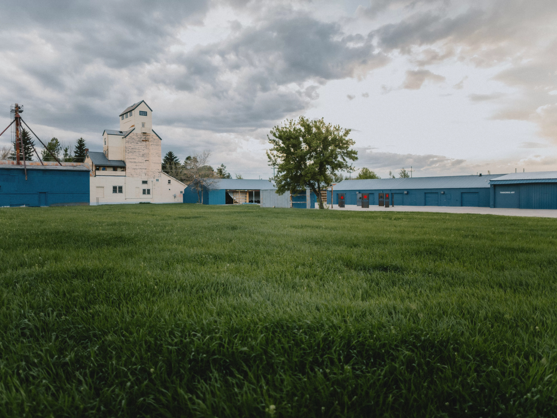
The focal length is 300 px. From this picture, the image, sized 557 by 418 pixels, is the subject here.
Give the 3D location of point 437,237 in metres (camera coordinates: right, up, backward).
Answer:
(4.18, -0.75, -7.81)

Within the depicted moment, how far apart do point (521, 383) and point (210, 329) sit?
2099mm

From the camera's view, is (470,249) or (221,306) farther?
(470,249)

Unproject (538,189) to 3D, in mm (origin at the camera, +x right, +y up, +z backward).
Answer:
(31223, 2271, -35602)

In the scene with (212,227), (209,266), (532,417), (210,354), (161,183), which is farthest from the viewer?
(161,183)

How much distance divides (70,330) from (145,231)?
6.94m

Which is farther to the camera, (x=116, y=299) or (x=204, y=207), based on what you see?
(x=204, y=207)

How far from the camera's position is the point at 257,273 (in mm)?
4176

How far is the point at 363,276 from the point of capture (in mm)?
4071

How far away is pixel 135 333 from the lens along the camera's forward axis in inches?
90.1

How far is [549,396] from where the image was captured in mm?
1714

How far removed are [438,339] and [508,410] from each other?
2.02 ft

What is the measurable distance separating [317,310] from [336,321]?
35cm

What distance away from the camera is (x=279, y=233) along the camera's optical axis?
8453mm

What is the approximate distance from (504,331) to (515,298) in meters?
0.97

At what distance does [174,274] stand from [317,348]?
2.47 m

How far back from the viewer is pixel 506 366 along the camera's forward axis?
1.93 m

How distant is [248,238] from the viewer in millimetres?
7439

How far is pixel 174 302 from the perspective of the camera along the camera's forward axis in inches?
115

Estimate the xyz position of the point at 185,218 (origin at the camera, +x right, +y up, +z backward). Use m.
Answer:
(-4.76, -0.48, -15.25)

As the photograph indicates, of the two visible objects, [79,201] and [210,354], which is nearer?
[210,354]

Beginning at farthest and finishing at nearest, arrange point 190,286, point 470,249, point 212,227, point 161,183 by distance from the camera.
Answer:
point 161,183, point 212,227, point 470,249, point 190,286

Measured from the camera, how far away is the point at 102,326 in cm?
249
